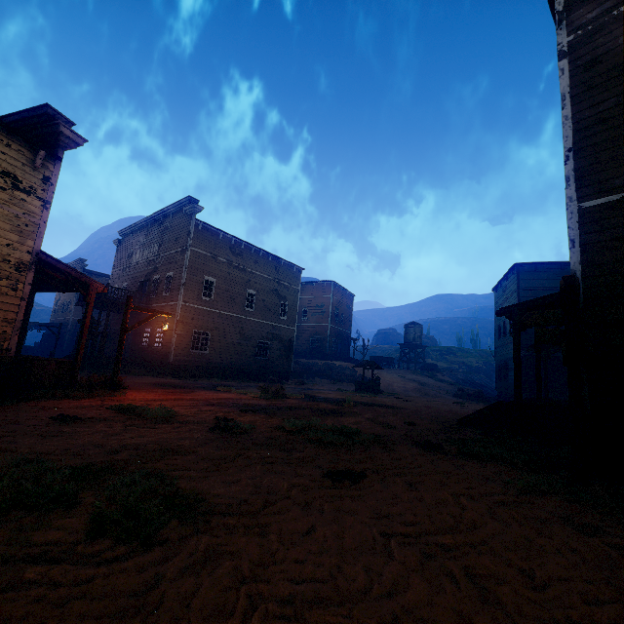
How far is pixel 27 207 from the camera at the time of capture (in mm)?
9062

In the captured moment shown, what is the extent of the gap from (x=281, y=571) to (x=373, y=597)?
67 cm

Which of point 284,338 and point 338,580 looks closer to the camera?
point 338,580

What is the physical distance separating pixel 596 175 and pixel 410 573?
767 centimetres

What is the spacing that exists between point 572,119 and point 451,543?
8.36 m

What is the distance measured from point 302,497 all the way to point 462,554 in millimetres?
1684

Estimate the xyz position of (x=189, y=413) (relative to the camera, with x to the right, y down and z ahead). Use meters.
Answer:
(-3.24, 2.70, 8.27)

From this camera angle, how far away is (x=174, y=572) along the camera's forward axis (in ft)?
7.09

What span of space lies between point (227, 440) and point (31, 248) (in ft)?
28.2

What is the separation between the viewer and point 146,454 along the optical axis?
4.65 metres

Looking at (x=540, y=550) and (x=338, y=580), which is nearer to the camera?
(x=338, y=580)

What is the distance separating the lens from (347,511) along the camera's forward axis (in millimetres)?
3402

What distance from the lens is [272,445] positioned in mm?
5805

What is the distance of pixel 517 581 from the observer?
2.29 meters

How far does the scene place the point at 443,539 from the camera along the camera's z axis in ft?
9.17

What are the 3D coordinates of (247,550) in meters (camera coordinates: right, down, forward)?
(-0.52, 1.92, 2.52)

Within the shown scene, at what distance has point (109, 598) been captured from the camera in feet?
6.28

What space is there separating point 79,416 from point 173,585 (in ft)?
20.4

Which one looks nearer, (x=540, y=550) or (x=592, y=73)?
(x=540, y=550)

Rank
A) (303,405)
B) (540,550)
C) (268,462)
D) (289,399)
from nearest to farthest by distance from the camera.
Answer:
(540,550), (268,462), (303,405), (289,399)

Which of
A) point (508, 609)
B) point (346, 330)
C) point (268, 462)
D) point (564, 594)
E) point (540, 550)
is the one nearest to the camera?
point (508, 609)

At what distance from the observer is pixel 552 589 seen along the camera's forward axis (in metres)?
2.19

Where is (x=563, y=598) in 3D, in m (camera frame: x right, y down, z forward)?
(1.70, 1.94, 2.12)
